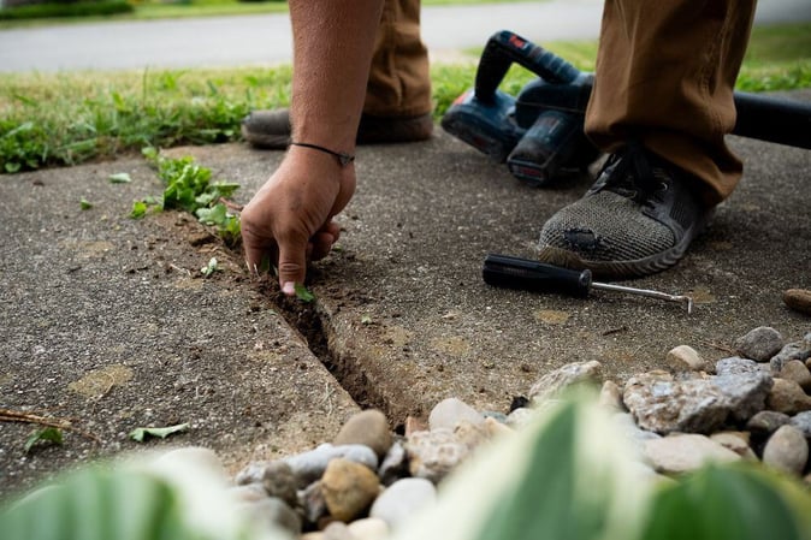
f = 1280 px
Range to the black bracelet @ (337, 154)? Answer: It's about 1225 mm away.
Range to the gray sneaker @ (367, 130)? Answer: It's about 1807 mm away.
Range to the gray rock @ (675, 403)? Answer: It's about 997 mm away.
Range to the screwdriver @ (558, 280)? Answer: It's about 1247 mm away.
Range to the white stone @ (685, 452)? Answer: It's about 936 mm away.
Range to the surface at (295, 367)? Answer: It's about 1120 mm away.
